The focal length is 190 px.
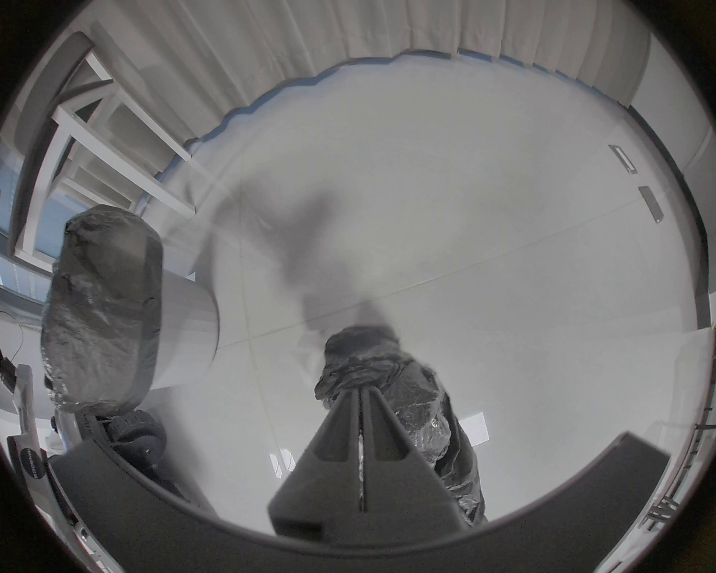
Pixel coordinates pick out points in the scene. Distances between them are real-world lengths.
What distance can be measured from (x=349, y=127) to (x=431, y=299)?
15.10 inches

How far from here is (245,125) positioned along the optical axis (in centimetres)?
45.0

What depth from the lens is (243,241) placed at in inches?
12.28

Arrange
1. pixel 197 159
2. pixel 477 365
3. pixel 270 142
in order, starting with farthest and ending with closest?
pixel 197 159 → pixel 270 142 → pixel 477 365

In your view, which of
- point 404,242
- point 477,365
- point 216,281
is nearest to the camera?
point 477,365

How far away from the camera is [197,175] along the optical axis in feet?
1.436

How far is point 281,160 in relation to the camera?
348mm

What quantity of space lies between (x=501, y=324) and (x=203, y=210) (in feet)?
2.050

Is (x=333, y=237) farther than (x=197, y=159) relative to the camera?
No

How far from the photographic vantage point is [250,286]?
0.939 feet

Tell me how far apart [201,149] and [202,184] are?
284 mm

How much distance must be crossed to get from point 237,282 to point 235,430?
24.7 cm

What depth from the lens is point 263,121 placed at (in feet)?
1.411

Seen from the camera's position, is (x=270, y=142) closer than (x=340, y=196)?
No

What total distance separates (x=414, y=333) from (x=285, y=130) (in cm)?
54.2

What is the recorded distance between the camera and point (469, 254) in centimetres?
22.8

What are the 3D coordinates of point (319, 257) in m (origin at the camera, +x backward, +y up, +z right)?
(-0.270, 0.043, -0.054)

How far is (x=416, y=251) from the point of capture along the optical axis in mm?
243

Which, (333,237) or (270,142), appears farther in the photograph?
(270,142)

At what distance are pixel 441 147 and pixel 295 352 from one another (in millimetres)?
410

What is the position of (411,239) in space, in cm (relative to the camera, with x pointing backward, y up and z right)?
(-24.9, 6.5, 7.3)

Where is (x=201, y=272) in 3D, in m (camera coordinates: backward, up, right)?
(-0.322, 0.030, -0.316)

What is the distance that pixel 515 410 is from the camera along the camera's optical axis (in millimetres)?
171
